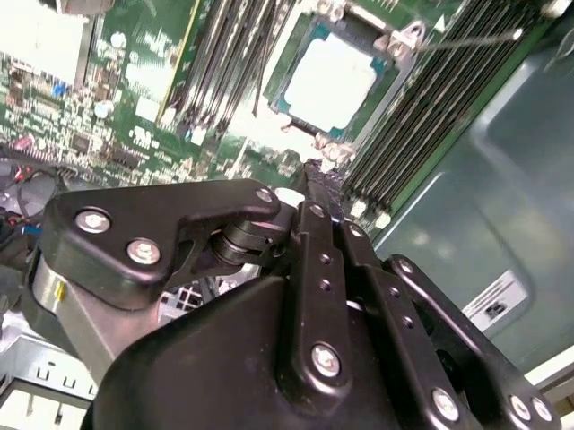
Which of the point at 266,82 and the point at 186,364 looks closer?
the point at 186,364

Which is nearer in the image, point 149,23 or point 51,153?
point 149,23

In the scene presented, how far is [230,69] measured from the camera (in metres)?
0.209

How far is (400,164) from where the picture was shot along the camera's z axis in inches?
9.31

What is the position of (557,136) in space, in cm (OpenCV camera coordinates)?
(12.6, -3.6, 16.3)

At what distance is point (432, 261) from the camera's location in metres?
0.206

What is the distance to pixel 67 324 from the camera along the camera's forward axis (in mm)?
71

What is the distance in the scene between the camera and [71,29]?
0.197 metres

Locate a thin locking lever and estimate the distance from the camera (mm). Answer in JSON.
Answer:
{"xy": [484, 40], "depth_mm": 194}

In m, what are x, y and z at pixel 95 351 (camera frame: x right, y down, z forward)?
(-0.035, 0.025, 0.064)

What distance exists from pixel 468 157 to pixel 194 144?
175 mm

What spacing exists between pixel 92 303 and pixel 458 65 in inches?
8.55

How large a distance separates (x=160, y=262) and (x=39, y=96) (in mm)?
223

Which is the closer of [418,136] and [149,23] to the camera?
[149,23]

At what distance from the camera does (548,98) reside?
0.178 metres

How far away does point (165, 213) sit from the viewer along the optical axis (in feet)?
0.276

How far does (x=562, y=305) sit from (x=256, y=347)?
12.4 centimetres

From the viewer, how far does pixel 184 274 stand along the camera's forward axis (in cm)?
9.8

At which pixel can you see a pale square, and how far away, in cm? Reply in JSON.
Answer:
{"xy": [333, 75], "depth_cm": 20.3}
